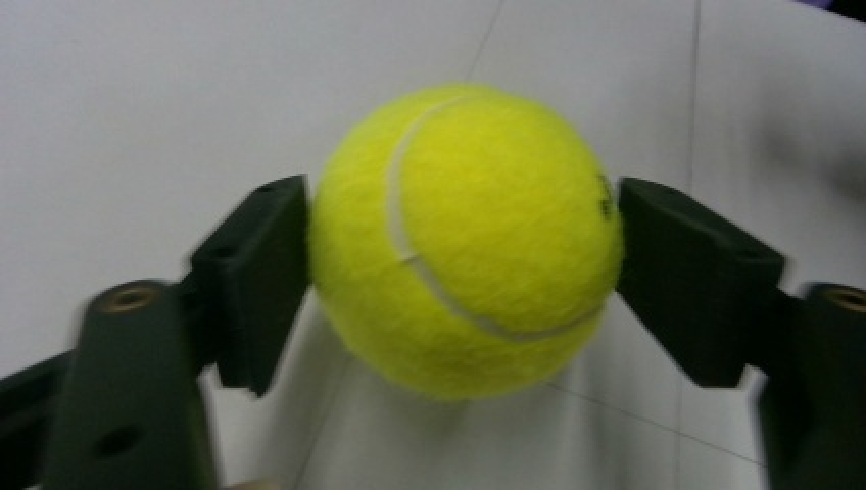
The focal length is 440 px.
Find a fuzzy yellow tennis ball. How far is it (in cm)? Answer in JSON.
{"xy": [466, 229], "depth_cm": 6.6}
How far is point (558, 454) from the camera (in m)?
0.12
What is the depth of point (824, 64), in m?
0.23
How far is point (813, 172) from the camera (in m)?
0.19
